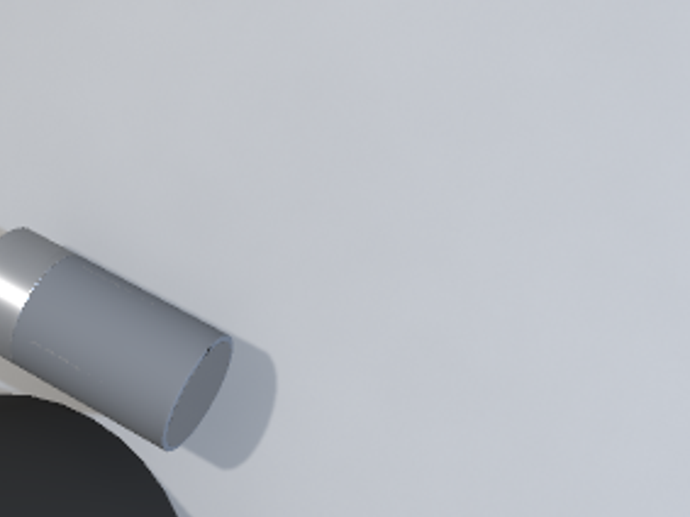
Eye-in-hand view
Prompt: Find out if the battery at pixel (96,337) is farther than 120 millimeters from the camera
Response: yes

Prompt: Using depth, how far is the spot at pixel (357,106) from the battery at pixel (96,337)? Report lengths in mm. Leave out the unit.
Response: 69

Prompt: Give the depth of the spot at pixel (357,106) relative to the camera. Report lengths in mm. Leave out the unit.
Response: 238

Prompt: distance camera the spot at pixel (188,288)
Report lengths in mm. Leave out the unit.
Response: 246

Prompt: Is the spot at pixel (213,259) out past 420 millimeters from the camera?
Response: no

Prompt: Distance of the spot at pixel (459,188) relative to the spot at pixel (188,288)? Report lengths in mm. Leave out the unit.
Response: 59

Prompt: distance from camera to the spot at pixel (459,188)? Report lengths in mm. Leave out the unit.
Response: 234

